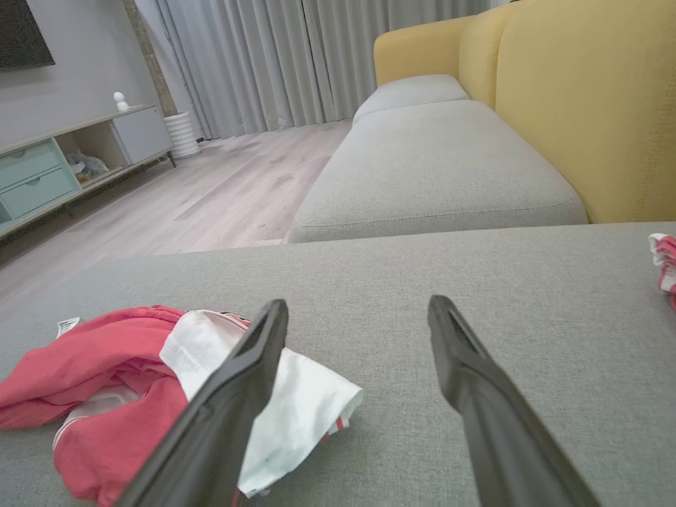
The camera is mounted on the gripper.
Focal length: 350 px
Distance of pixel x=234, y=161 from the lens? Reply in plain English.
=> The distance from the camera to pixel x=234, y=161 is 283.8cm.
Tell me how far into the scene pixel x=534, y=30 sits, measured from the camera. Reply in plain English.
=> The distance from the camera to pixel x=534, y=30 is 93.4cm.
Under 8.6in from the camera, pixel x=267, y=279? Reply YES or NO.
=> NO
